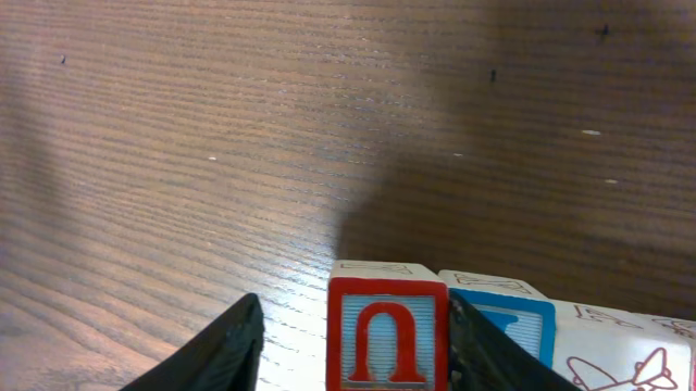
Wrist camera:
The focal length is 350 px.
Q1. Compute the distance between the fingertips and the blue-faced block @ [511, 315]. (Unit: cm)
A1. 4.5 cm

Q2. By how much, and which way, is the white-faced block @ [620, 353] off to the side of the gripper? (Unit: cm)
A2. right by 6.9 cm

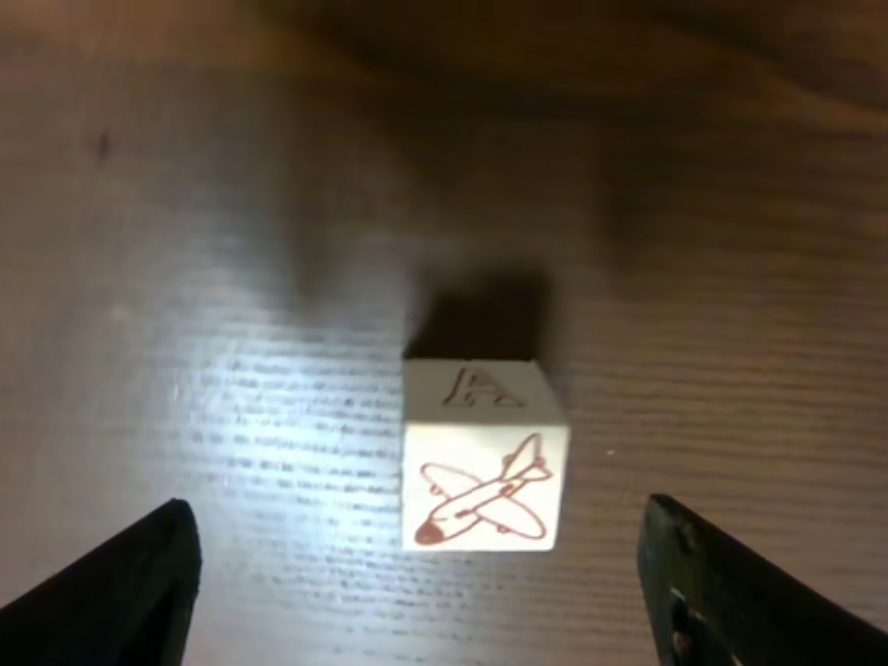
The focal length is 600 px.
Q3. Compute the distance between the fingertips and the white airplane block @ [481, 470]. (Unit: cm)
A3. 2.3 cm

